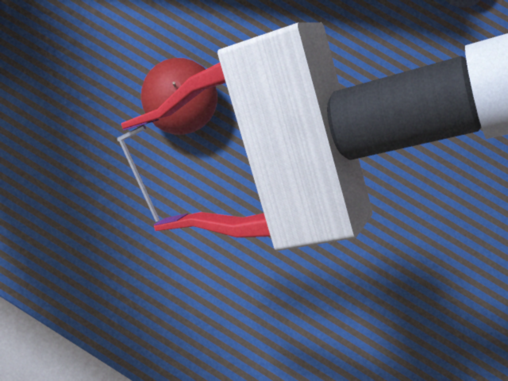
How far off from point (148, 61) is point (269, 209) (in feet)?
1.174

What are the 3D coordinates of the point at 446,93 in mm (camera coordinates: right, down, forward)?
(96, -49, 300)

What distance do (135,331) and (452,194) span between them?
359 mm

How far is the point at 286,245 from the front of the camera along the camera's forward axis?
13.71 inches

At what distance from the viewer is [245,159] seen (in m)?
0.635

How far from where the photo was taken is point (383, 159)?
63.6 centimetres

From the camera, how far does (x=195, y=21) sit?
65.4cm

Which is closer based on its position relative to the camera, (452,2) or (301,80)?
(301,80)

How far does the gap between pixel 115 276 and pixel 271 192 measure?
32.6 cm

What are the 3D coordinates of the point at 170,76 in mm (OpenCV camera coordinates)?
(-80, -109, 574)

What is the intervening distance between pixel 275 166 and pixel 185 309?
0.319m

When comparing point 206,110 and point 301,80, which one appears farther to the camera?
point 206,110

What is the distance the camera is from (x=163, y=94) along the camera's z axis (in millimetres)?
572

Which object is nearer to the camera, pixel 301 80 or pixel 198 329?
pixel 301 80

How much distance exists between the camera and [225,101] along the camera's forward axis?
64.3cm

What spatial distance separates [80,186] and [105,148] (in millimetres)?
47

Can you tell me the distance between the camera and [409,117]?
12.17 inches

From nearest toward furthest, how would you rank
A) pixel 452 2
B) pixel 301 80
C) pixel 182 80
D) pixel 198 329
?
pixel 301 80
pixel 182 80
pixel 198 329
pixel 452 2

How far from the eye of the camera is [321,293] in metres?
0.618

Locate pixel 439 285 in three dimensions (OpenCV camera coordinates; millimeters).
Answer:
(191, 98, 619)

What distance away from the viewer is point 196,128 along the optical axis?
59.8 cm

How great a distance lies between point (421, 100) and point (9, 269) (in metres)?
0.477

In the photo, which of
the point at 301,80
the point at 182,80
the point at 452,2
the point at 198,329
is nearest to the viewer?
the point at 301,80
